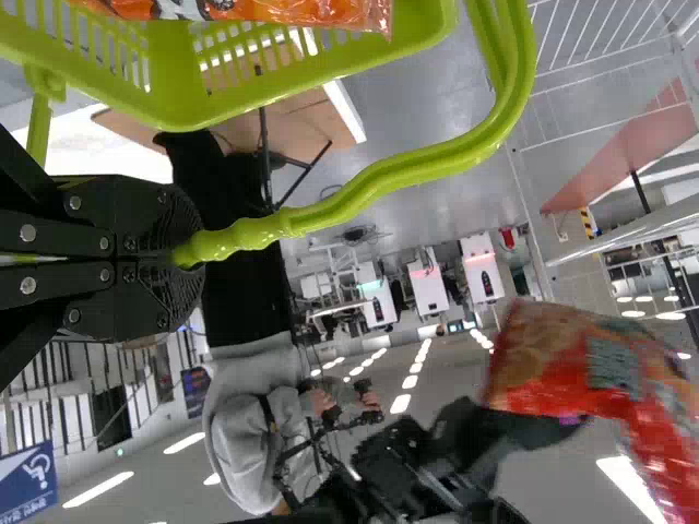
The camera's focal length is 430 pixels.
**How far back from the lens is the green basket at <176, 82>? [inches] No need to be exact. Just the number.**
15

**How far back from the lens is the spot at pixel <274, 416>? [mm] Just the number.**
1421

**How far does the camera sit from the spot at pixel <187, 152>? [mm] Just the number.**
1472

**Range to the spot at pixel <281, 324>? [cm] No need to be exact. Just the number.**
157

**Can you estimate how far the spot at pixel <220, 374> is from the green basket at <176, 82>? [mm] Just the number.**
1284

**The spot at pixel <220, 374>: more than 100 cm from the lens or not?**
Yes.

